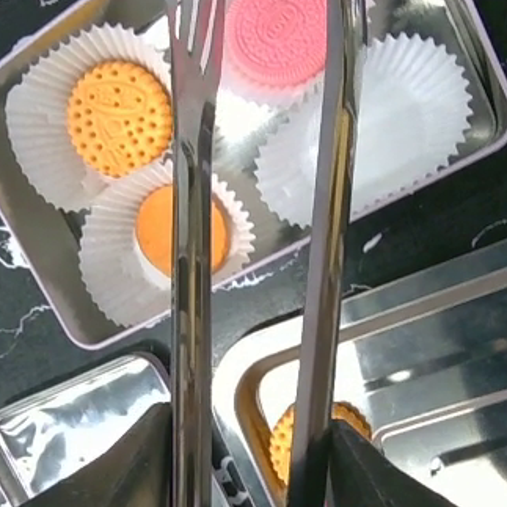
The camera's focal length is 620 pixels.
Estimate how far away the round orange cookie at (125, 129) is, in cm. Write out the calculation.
Actual size ≈ 4.5 cm
Edge pixels: (94, 67), (143, 165)
Apparent size = √((143 − 94)² + (165 − 67)²) = 110 px
Depth = focal length × actual size ÷ apparent size = 620 × 4.5 ÷ 110 = 25.4 cm
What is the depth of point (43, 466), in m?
0.34
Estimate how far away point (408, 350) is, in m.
0.28
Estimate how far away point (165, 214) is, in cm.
27.2
